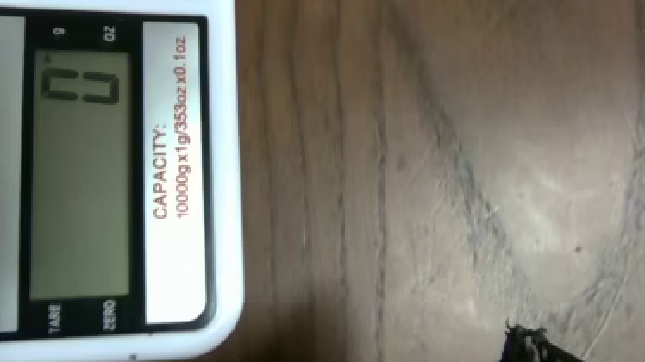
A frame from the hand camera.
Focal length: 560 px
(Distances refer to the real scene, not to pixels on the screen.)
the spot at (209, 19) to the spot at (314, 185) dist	1.8 inches
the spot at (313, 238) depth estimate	5.4 inches
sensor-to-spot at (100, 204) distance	4.4 inches
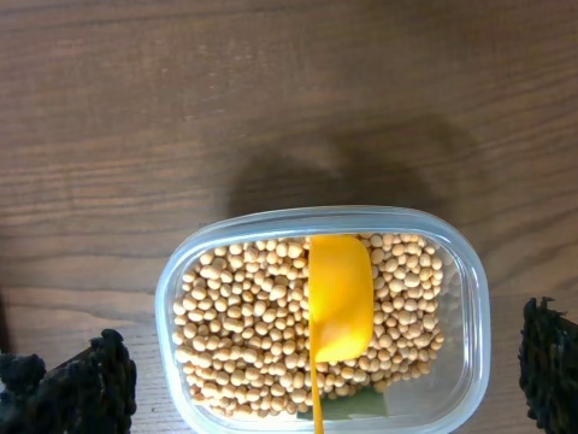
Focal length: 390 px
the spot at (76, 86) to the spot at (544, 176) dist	12.0 inches
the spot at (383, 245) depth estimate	8.0 inches
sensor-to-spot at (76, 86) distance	10.1 inches
